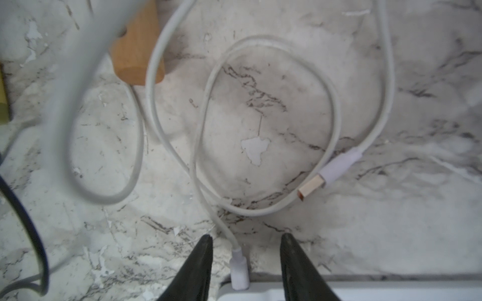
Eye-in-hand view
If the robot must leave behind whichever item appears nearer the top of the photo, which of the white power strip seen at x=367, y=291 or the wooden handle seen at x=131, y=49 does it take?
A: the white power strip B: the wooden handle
A

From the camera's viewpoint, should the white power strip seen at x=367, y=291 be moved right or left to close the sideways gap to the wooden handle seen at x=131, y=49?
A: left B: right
A

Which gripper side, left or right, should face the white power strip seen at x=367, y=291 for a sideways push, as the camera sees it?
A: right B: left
A

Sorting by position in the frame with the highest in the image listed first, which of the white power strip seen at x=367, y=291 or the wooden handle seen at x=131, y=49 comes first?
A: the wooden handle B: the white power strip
A

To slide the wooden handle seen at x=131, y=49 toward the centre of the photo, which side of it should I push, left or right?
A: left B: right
A

